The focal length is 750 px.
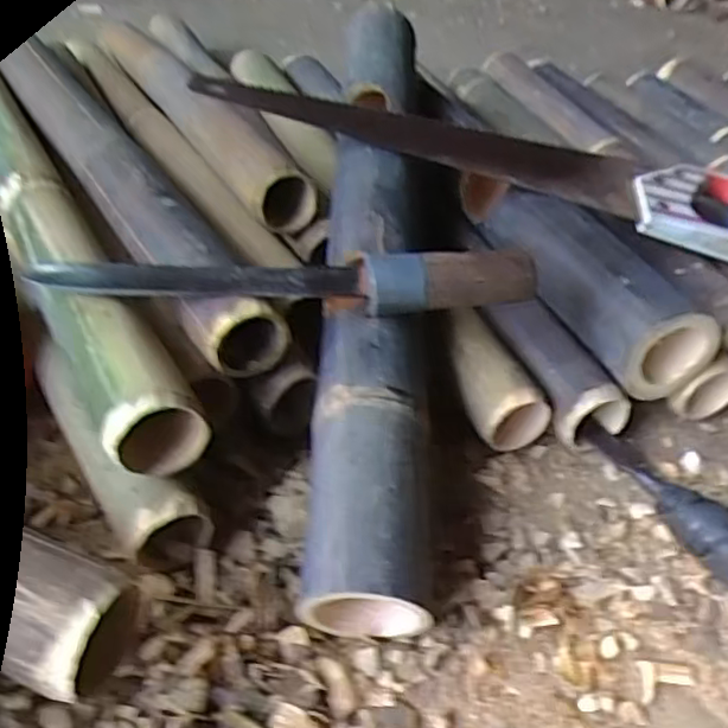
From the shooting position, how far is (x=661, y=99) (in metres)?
0.93

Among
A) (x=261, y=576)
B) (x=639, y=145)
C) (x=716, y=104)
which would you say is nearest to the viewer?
(x=261, y=576)

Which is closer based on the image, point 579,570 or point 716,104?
point 579,570

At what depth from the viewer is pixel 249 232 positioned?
642 millimetres

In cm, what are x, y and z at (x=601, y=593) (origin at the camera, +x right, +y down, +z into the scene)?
(14.6, 14.1, 46.3)

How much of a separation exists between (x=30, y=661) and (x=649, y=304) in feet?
1.36

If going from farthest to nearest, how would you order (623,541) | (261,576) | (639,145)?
1. (639,145)
2. (623,541)
3. (261,576)

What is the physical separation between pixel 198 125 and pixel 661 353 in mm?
493

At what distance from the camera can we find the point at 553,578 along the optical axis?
46.8cm

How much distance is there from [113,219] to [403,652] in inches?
14.98

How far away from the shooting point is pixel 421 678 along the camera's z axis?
1.374 feet

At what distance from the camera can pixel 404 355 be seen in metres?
0.49

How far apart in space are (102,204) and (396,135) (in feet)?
0.81

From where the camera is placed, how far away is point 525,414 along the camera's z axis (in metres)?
0.52

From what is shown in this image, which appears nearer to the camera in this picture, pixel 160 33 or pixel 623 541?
pixel 623 541

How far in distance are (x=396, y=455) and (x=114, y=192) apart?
1.067 feet

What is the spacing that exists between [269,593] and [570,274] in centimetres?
31.1

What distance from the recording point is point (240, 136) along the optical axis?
0.67m

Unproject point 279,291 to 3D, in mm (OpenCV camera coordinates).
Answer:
(-54, -47, 483)

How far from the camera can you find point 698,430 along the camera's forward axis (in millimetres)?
572

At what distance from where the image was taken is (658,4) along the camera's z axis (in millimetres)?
1371

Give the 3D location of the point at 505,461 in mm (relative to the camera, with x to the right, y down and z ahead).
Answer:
(102, 70, 541)

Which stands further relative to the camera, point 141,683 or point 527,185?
point 527,185
